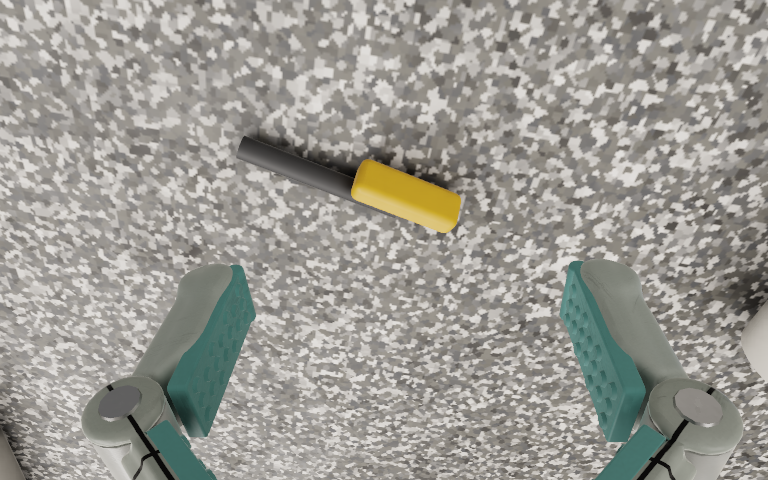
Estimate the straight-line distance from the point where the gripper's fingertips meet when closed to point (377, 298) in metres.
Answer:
0.21

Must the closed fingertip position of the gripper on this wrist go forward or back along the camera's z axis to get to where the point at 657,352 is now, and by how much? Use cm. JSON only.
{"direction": "back", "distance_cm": 2.9}

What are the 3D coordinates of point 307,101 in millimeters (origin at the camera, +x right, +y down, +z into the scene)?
(-36, -66, 252)

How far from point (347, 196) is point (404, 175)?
0.102 feet

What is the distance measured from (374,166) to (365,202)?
0.02 meters

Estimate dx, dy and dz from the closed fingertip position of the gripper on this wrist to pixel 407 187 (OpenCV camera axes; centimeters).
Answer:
(0.7, -3.6, 14.0)

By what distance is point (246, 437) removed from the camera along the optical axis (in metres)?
0.42

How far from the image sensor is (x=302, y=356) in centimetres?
36.0

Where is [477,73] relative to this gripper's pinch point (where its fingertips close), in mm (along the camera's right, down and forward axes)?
(38, -86, 120)

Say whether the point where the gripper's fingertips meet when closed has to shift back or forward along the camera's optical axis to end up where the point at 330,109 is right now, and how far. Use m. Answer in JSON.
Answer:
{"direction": "forward", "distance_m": 0.134}

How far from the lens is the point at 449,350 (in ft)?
1.15

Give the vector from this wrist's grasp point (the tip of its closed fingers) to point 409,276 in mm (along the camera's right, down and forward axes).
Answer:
(11, 11, 193)

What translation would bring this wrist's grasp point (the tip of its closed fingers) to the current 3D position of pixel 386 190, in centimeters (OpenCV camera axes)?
(-0.3, -3.4, 13.6)

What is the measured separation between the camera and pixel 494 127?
0.26 meters

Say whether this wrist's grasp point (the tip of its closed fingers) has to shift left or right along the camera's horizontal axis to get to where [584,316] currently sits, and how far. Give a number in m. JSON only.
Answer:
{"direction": "right", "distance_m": 0.034}

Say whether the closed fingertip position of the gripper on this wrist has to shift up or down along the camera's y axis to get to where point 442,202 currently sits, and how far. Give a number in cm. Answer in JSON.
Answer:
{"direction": "up", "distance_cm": 2.9}

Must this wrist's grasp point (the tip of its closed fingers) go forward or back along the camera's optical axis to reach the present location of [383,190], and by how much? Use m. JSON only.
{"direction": "forward", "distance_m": 0.135}

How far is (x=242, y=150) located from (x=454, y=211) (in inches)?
4.24

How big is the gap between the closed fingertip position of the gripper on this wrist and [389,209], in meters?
0.14

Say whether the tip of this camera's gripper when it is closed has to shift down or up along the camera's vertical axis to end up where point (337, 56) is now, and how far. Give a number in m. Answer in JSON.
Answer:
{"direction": "up", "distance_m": 0.093}
